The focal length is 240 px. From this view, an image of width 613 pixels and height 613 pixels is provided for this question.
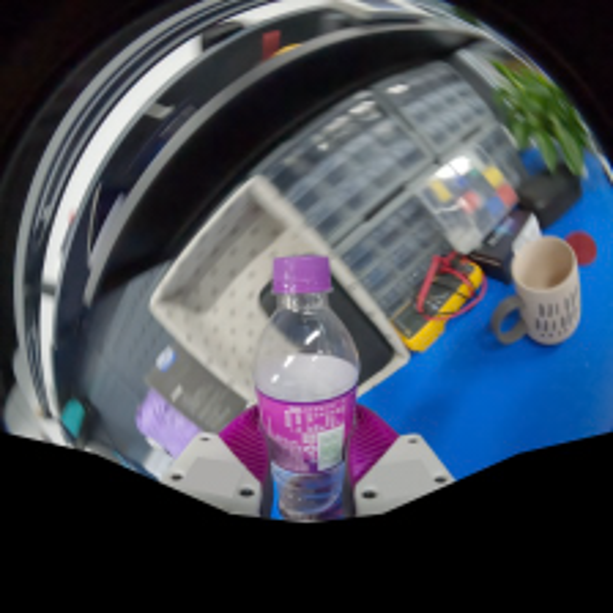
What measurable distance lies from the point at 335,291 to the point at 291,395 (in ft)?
0.74

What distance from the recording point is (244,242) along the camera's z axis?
35.8 centimetres

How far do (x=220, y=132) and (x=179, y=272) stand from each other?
208mm

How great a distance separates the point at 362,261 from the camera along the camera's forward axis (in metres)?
0.39

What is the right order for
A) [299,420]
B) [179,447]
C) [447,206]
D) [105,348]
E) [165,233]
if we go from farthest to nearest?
[105,348] > [179,447] > [165,233] > [447,206] > [299,420]

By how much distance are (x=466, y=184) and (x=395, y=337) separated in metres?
0.29

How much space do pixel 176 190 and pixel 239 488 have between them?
1.240 feet

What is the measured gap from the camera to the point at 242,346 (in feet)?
1.38

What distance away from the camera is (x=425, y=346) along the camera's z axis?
1.089 feet

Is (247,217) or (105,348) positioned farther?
(105,348)

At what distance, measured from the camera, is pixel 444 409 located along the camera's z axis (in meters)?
0.24

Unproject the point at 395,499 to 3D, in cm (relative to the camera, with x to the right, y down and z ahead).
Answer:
(2.9, 6.4, 5.5)

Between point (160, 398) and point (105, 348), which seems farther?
point (105, 348)

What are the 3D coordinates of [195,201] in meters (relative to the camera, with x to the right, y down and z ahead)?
(-0.225, -0.211, 0.413)

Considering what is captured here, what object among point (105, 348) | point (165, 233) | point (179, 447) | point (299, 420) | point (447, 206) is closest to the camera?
point (299, 420)

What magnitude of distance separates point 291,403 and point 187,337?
29.9 centimetres

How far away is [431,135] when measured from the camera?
303mm

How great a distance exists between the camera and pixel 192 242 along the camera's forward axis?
281 millimetres

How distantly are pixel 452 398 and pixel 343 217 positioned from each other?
31.0 centimetres

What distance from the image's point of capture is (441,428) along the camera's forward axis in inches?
8.62

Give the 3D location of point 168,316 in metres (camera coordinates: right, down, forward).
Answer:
(-0.216, 0.016, 0.329)

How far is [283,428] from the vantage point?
102 mm

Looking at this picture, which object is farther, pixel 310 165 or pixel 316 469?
pixel 310 165
